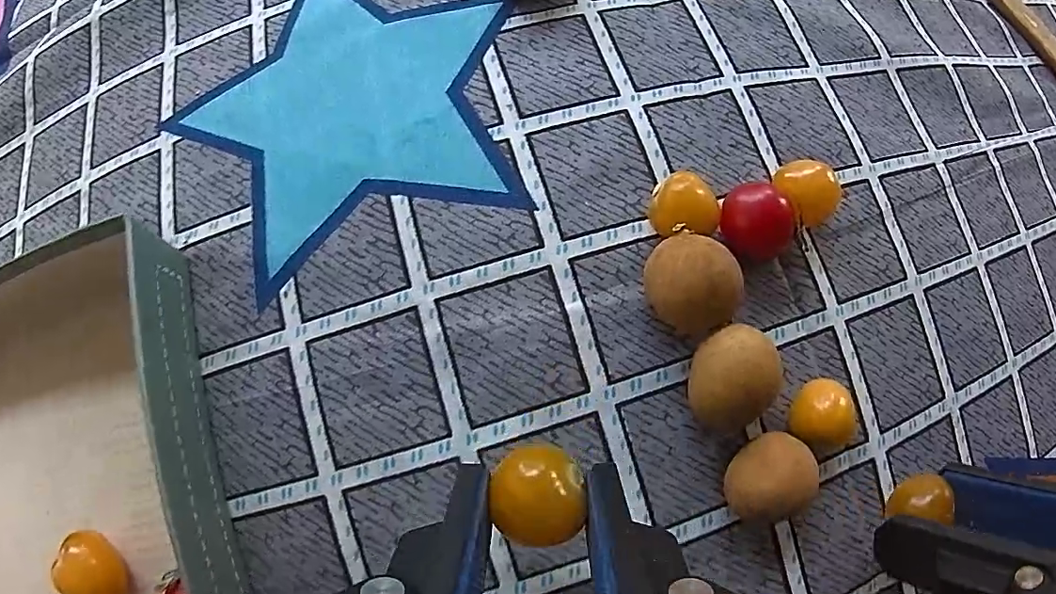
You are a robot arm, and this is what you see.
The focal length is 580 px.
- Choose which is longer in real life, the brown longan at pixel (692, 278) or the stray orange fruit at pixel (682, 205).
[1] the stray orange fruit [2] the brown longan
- 2
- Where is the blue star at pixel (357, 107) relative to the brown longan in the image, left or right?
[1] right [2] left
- 2
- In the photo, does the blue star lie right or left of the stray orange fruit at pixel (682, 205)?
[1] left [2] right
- 1
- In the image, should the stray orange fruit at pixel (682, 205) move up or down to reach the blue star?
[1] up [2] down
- 1
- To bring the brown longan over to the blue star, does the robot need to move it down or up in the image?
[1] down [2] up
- 2
